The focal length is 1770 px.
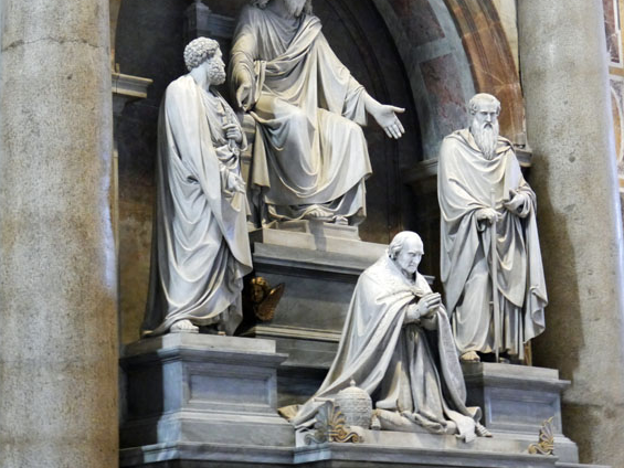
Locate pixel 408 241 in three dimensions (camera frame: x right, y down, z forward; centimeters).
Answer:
(69, 5, 1285)

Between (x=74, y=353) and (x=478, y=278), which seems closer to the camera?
(x=74, y=353)

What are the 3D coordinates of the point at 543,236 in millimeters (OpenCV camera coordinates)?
(1951, 23, 14996)

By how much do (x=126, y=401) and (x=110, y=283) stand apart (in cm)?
119

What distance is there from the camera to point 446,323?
42.2 feet

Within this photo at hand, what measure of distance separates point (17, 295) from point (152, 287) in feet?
4.72

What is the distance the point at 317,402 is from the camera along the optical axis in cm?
1226

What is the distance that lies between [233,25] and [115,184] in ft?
8.63

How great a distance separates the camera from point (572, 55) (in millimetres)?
15215

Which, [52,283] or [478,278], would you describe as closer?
[52,283]

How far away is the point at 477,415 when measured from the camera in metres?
12.9

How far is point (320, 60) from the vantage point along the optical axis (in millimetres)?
14411

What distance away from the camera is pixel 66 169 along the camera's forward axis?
11636 millimetres

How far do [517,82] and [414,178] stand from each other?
1.23m

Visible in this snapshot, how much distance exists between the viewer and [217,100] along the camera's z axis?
12.9m

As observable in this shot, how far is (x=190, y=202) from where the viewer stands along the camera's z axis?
1251 cm

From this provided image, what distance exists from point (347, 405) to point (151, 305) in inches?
64.9

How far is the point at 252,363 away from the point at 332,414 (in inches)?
29.9

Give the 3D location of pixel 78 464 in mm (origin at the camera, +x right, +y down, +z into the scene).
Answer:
(-1473, 1456, 11216)

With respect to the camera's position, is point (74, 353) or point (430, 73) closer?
point (74, 353)

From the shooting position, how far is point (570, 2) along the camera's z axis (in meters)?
15.3
